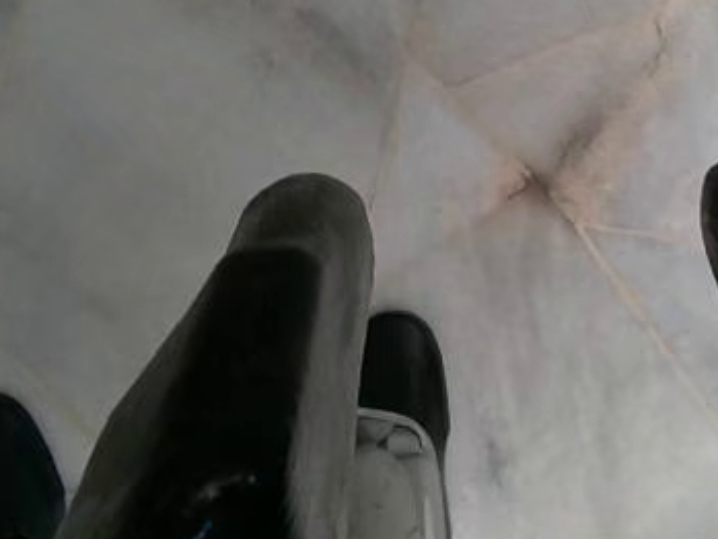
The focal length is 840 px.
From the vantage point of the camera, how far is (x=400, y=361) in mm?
620

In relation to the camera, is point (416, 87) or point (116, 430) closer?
point (116, 430)

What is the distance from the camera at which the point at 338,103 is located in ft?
2.124

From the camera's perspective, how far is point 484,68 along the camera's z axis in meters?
0.637

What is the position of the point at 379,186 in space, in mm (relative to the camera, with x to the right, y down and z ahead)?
(17, -65, 646)

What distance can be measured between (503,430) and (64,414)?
1.099 feet

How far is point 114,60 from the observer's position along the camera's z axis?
26.06 inches

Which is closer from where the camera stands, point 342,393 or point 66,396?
point 342,393

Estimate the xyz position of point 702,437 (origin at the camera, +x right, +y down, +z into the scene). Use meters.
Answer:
(0.265, 0.130, 0.632)

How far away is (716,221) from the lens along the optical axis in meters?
0.096

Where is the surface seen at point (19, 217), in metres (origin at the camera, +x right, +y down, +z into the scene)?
(-0.260, -0.042, 0.669)

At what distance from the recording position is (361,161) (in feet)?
2.122

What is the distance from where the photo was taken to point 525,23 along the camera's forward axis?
634 millimetres

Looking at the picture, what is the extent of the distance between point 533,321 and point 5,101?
1.471 ft

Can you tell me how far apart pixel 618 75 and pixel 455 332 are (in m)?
0.240

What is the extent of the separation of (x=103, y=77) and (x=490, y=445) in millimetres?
416

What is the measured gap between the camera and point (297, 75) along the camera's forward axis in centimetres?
65.0

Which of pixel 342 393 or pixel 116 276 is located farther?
pixel 116 276

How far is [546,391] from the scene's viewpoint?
0.641m

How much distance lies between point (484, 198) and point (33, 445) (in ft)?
1.269

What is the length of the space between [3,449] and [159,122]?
0.871ft
